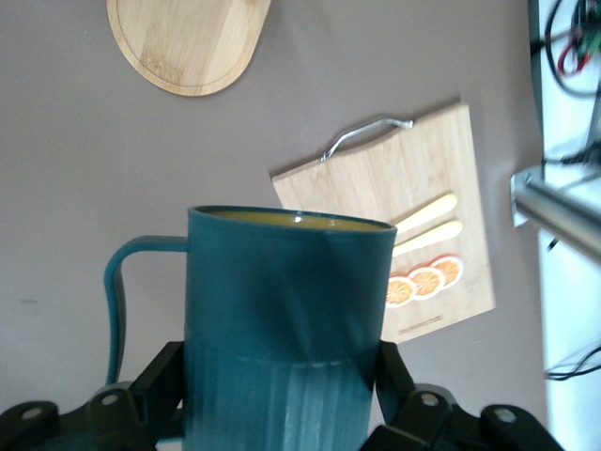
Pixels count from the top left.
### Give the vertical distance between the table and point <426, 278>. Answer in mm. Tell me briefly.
Its height is 25 mm.

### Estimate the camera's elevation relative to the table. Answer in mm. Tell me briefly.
The camera is at 415 mm.

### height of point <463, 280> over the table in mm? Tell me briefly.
It's 16 mm up.

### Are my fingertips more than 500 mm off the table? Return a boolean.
false

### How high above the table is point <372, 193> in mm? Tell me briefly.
Its height is 17 mm.

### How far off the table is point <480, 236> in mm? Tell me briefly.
Its height is 15 mm.

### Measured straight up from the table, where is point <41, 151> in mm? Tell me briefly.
It's 0 mm up.

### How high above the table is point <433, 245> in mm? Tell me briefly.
Its height is 19 mm.

